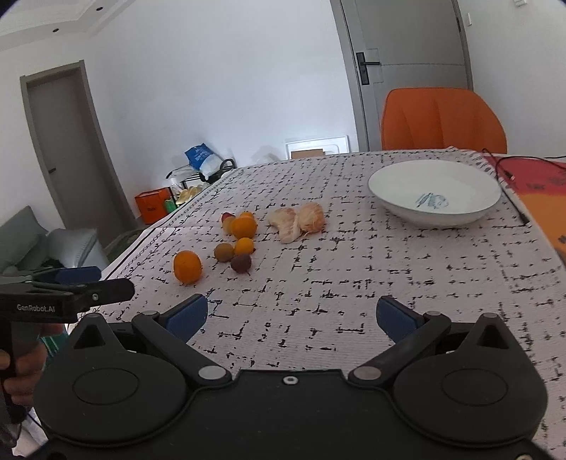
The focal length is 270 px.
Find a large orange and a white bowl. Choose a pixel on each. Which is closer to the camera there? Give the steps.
Large orange: at (187, 267), depth: about 30.4 cm
White bowl: at (437, 194), depth: about 37.0 cm
Depths: 30.4 < 37.0
Closer to the camera: large orange
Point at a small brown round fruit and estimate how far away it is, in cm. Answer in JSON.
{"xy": [223, 251], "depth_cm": 33.9}
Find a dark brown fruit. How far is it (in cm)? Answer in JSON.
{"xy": [240, 264], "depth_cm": 31.0}
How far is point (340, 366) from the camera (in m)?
0.18
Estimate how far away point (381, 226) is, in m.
0.34
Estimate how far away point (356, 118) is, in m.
1.66
